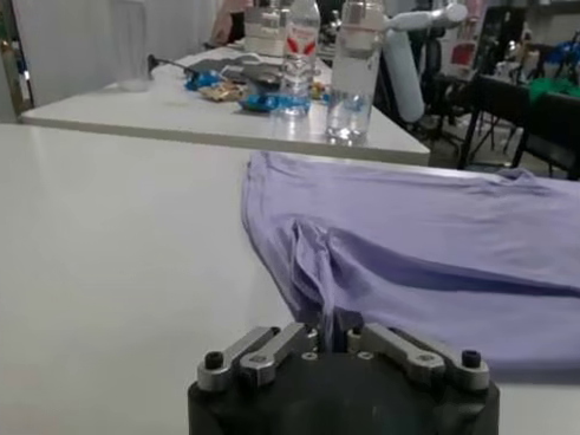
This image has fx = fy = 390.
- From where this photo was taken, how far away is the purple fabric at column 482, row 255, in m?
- Approximately 0.309 m.
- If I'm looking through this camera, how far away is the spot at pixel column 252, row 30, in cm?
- Roughly 200.4 cm from the viewpoint.
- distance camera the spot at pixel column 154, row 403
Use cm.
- I'd estimate 16.9 cm.
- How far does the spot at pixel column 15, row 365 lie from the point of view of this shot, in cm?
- The depth is 18.0 cm.
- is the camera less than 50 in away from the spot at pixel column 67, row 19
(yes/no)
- No.
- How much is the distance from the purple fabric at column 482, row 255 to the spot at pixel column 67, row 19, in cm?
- 228.7 cm or so.
